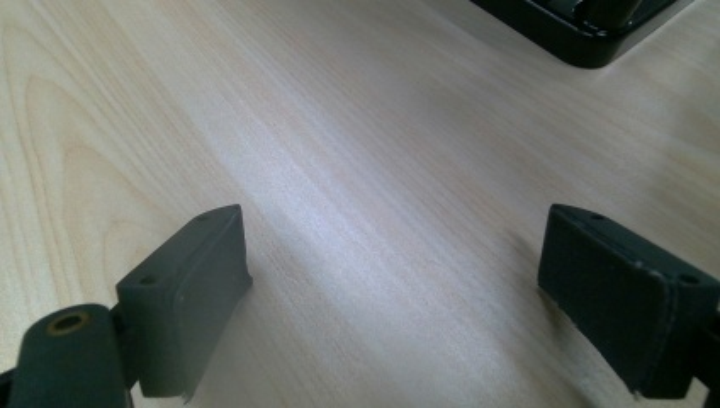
Query: Say which is more distant from the camera: pixel (x=187, y=294) or pixel (x=495, y=204). Answer in a sentence.
Result: Pixel (x=495, y=204) is farther.
Query: What depth would a depth sensor at the camera report for pixel (x=78, y=70)? Tell me briefly.
Result: Around 14.2 cm.
Query: Pixel (x=583, y=50) is how far from the camera? Answer in a sentence.
Result: It's roughly 13.4 cm from the lens.
